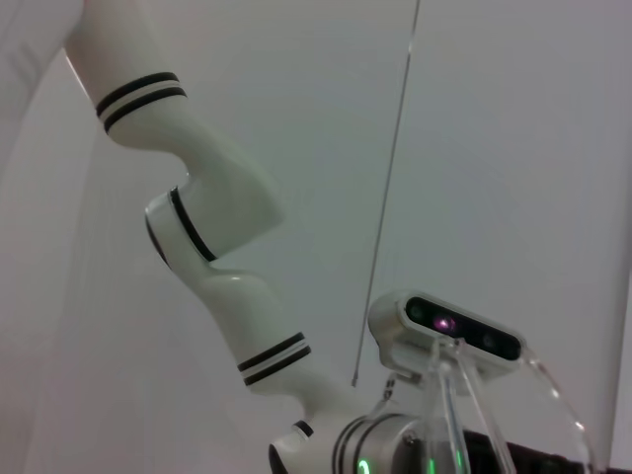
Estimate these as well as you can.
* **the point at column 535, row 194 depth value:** 79.1 cm
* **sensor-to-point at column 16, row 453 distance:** 69.9 cm
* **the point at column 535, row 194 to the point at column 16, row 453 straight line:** 71.2 cm
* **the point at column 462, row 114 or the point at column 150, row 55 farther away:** the point at column 462, row 114
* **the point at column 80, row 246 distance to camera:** 71.3 cm
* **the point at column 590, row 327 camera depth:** 80.3 cm
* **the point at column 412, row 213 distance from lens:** 76.7 cm
